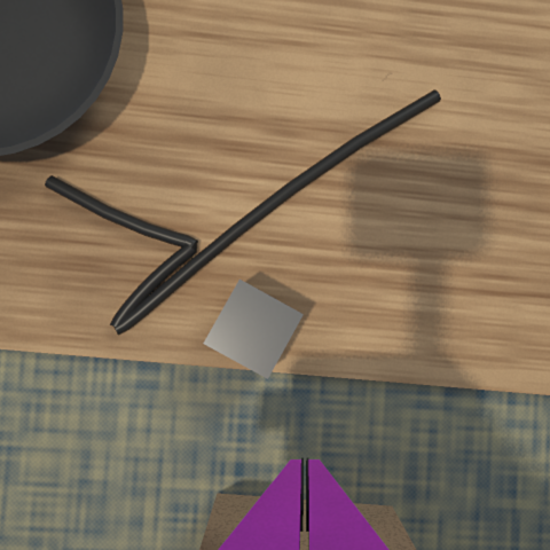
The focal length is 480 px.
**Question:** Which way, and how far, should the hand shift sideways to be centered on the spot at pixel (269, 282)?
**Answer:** left by 1.6 centimeters

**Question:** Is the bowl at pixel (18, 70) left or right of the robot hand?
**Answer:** left

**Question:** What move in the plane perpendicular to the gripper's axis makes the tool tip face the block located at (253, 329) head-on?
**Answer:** left by 2.0 centimeters, up by 1.5 centimeters

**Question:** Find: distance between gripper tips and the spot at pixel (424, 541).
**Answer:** about 12.0 centimeters

